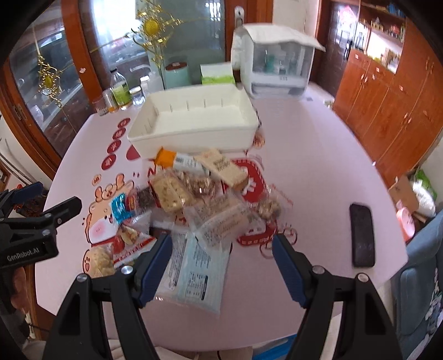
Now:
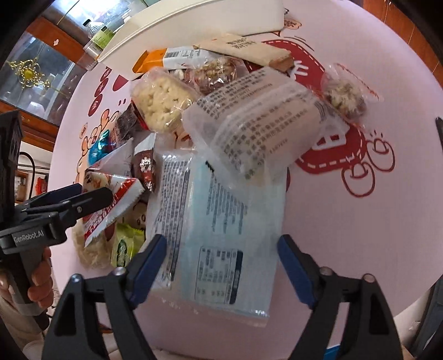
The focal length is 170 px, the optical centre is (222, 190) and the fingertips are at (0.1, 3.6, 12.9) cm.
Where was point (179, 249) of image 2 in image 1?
[180, 272]
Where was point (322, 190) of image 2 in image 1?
[248, 254]
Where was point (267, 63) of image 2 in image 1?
[231, 186]
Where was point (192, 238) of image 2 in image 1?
[186, 267]
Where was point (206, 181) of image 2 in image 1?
[194, 244]
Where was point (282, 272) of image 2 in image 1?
[226, 289]
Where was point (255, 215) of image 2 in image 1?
[214, 261]
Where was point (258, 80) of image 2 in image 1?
[224, 201]
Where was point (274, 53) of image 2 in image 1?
[238, 176]
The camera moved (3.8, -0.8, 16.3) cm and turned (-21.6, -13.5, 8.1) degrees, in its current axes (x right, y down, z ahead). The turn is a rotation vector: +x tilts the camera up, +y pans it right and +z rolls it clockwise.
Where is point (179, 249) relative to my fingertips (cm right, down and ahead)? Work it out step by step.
In image 1: (180, 272)
Lens distortion: large, but it has little effect on this depth
Without the rotation = (180, 272) rotated by (21.6, 13.5, -8.1) degrees = (229, 203)
Parallax in x = 229 − 179 = 50 px
Pixels from centre = 229 − 222 = 7 px
Depth = (focal length × move right − pixels from centre × move ahead) / parallax = (170 × 3.8 − 7 × 16.3) / 50 = (646 − 114.1) / 50 = 531.9 / 50 = 10.6 cm
Right of the camera ≈ -2.8 cm
Down from the camera ≈ 4.0 cm
Offset = (right, down, depth) − fingertips = (-2.8, 4.0, 10.6) − (0.1, 3.6, 12.9) = (-2.9, 0.4, -2.3) cm
Would closing now pinch that exact spot? maybe
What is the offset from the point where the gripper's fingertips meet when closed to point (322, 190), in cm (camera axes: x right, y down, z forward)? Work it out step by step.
In image 1: (248, 254)
Lens distortion: too large to triangulate
Estimated depth ≈ 12.7 cm
Right of the camera ≈ 8.7 cm
Down from the camera ≈ 0.0 cm
Offset = (right, down, depth) − fingertips = (8.7, 0.0, 12.7) − (0.1, 3.6, 12.9) = (8.6, -3.6, -0.2) cm
Would closing now pinch that exact spot? no
